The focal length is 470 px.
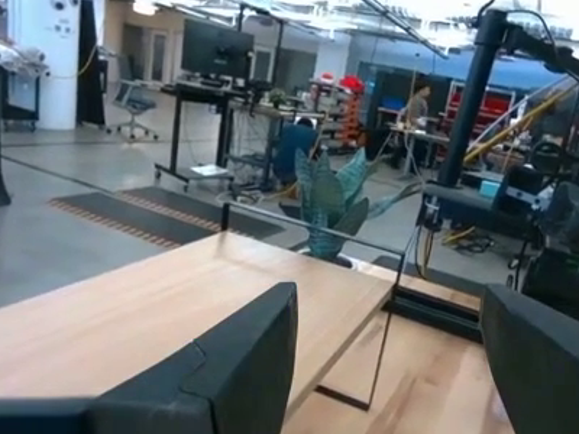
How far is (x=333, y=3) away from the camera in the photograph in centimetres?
474.1

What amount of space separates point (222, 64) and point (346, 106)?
4.334 ft

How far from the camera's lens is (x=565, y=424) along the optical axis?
67 millimetres

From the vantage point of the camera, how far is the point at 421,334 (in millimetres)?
659

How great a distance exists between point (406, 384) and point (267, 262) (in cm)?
23.5

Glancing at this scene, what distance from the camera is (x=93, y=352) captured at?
0.287 m

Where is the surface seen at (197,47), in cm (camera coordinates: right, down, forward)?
(-74.7, -141.1, 401.8)

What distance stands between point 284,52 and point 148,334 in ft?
16.465

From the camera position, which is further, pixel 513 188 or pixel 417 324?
pixel 417 324

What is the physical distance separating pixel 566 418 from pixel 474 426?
0.478 m

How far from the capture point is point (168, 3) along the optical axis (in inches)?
202.82

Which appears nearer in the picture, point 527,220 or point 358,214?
point 527,220

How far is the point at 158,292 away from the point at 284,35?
4982mm

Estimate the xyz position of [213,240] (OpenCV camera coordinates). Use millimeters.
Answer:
(-77, 25, 501)

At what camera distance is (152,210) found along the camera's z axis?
12.191ft

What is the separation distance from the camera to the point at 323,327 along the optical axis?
1.141 feet

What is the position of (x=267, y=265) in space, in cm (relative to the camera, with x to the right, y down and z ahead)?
(-2.0, 4.6, 45.2)

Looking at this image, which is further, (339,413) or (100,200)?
(100,200)

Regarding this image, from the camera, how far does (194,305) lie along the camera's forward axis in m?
0.357

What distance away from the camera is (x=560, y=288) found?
58.0 cm

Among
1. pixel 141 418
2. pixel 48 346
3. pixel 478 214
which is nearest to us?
pixel 141 418

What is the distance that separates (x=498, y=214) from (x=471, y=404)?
0.723ft

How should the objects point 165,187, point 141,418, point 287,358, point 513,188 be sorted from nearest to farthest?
point 141,418, point 287,358, point 513,188, point 165,187
